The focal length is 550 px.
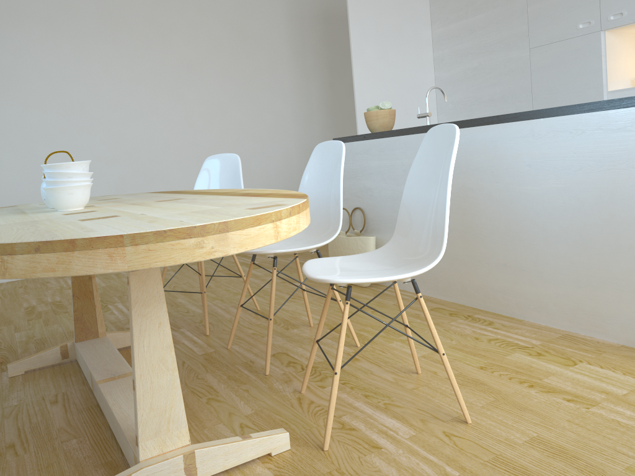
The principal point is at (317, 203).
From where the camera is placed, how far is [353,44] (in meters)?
4.86

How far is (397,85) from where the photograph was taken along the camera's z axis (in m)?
5.12

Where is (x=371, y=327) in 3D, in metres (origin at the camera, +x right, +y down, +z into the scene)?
(0.26, 0.59, 2.62)

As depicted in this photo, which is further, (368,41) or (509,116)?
(368,41)

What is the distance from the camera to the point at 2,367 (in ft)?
8.23

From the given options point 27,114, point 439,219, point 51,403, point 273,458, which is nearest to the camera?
point 273,458

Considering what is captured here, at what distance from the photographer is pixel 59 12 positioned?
488cm

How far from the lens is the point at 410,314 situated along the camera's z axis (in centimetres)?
277

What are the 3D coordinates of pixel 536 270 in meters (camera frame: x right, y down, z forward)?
(0.97, 0.30, 2.44)

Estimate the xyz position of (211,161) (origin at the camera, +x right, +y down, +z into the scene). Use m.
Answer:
(-0.62, -0.25, 3.22)

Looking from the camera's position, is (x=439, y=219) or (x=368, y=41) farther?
(x=368, y=41)

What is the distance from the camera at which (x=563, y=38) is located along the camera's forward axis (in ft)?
13.6

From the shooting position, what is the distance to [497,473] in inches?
54.2

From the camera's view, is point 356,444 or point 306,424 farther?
point 306,424

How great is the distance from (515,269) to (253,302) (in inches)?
60.3

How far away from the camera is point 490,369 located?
2.02 meters

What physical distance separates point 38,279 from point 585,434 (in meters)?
4.49

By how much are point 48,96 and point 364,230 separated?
10.5ft

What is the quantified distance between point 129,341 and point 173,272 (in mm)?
1886

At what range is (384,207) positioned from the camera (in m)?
3.34

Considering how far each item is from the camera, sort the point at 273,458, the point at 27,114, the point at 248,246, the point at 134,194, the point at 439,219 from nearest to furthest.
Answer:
the point at 248,246 < the point at 273,458 < the point at 439,219 < the point at 134,194 < the point at 27,114

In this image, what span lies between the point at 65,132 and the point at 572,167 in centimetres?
429

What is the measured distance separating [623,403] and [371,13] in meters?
4.04
